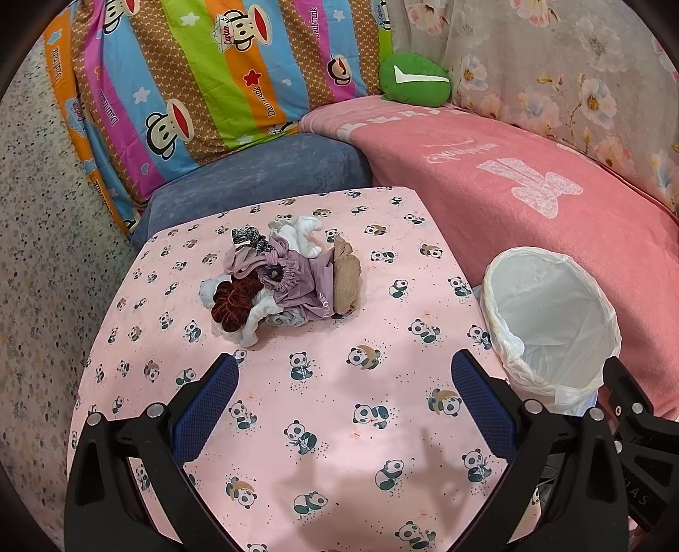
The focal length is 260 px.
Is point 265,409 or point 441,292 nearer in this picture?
point 265,409

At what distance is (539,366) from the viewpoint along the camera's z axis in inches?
15.81

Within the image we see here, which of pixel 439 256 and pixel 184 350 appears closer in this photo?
pixel 184 350

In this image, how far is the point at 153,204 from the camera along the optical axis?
2.314 feet

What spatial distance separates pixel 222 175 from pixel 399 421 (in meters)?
0.855

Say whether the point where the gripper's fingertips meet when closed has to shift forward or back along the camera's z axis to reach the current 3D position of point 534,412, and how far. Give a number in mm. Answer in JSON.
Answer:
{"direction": "back", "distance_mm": 71}

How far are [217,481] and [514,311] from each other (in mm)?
533

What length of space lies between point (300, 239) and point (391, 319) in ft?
0.516

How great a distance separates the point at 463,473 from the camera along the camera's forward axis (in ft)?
0.576

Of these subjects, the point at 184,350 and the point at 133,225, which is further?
the point at 133,225

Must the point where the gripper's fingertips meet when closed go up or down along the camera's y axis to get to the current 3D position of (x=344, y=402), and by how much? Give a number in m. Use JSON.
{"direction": "down", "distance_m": 0.091}

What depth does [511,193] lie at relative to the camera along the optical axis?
402 millimetres

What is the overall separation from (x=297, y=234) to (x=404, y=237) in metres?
0.171

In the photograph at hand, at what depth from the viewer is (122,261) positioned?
659 mm

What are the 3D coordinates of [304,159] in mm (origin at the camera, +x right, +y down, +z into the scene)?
(-127, -370, 745)

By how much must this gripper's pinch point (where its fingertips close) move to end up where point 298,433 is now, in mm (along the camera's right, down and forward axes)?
(-46, 119, 94)

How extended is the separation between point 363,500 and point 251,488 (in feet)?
0.359

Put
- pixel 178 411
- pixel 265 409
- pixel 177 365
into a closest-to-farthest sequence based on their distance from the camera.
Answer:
pixel 178 411 → pixel 265 409 → pixel 177 365

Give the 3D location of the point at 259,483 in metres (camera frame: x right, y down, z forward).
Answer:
(-0.084, 0.201, 0.187)

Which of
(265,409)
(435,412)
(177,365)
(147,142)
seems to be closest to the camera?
(435,412)

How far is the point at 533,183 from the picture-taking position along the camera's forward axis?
435 millimetres

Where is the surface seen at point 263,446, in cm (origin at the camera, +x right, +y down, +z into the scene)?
(-8.3, 17.0, 21.6)

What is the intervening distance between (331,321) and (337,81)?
1073mm

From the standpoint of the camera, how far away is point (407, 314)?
309mm

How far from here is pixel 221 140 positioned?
2.684 ft

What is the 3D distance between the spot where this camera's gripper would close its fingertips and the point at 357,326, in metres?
0.178

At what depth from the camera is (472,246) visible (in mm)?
505
